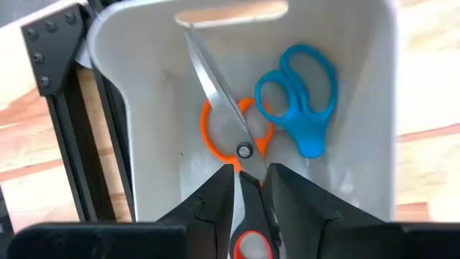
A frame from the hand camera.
The distance from the fingertips to the white bin @ x=144, y=108 is 9.0 cm.
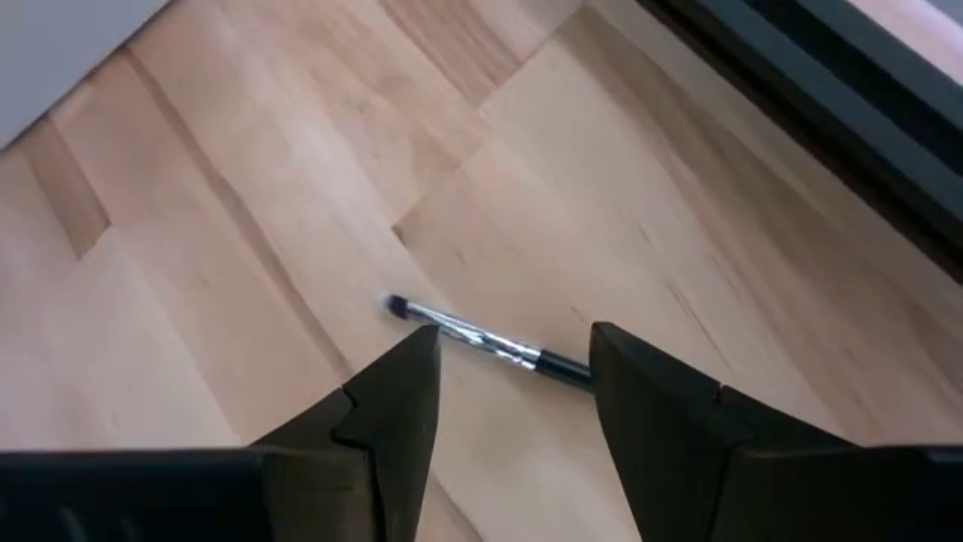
The distance from the fingertips to the thin paintbrush @ x=485, y=342 is 3.2 cm.
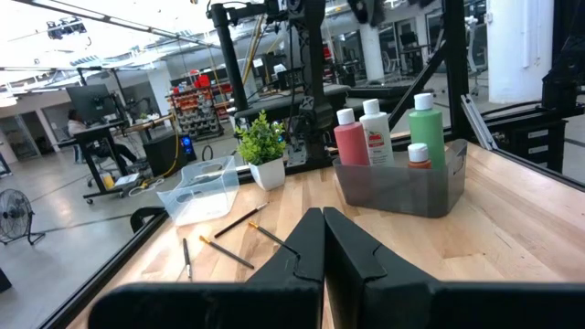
The distance from the fingertips to the grey bin @ x=400, y=183 is 37.1 cm.
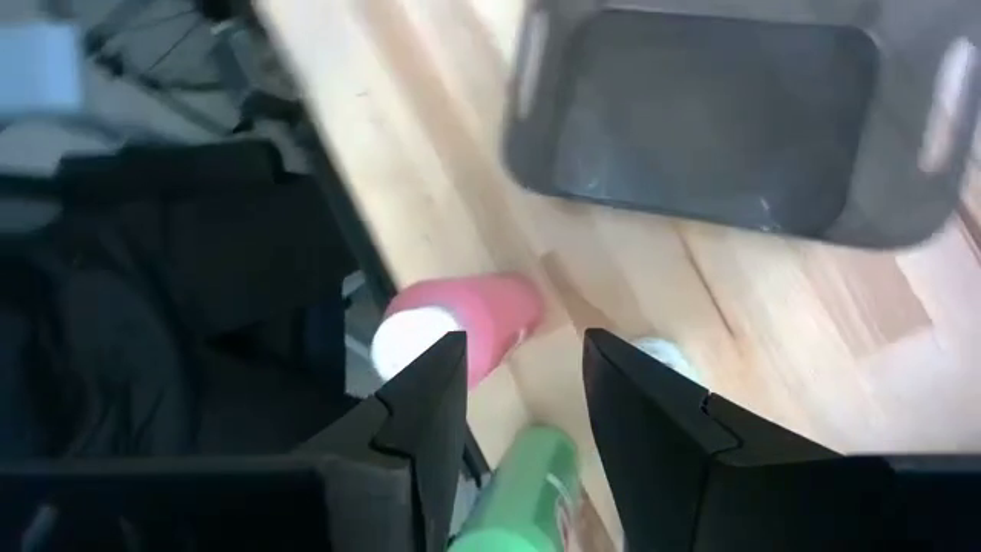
The distance from the fingertips to the upright green bottle @ x=529, y=483 is 16.3 cm.
